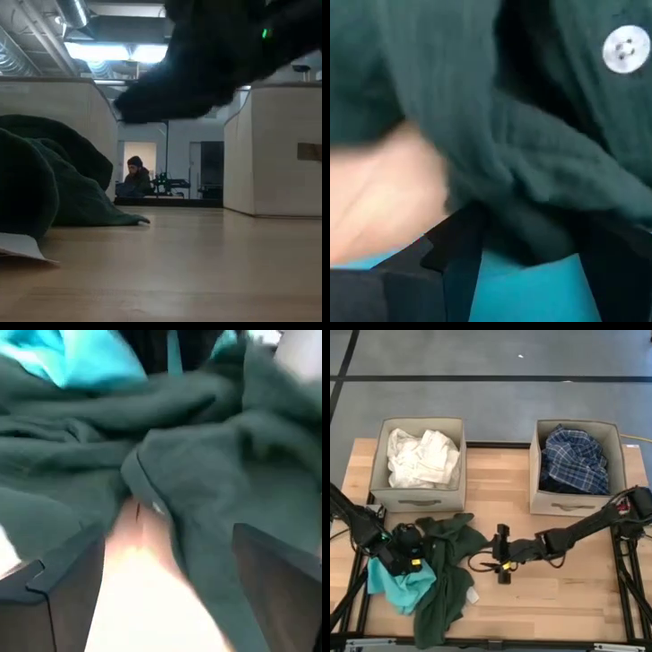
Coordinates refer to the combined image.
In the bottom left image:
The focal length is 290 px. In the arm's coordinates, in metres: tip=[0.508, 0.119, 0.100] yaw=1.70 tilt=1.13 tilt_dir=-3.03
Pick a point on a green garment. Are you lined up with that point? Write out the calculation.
Green garment: pixel (80, 455)
Where the gripper would land if lowered straight down: (150, 632)
Gap right in the image ≈ -0.059 m
Gap up in the image ≈ 0.127 m
Image right, in the arm's axes = (cos(yaw), sin(yaw)) = (cos(1.70), sin(1.70)) = (-0.129, 0.992)
Image up, in the arm's axes = (-sin(yaw), cos(yaw)) = (-0.992, -0.129)
Move = gap right * image right + gap up * image up = -0.059 * (-0.129, 0.992) + 0.127 * (-0.992, -0.129) = (-0.118, -0.075) m
Target = tip + move = (0.508, 0.119) + (-0.118, -0.075) = (0.390, 0.044) m
Distance to move = sqrt((-0.118)^2 + (-0.075)^2) = 0.140 m
Lined up (within 0.02 m)? 0.140 >= 0.02, so no
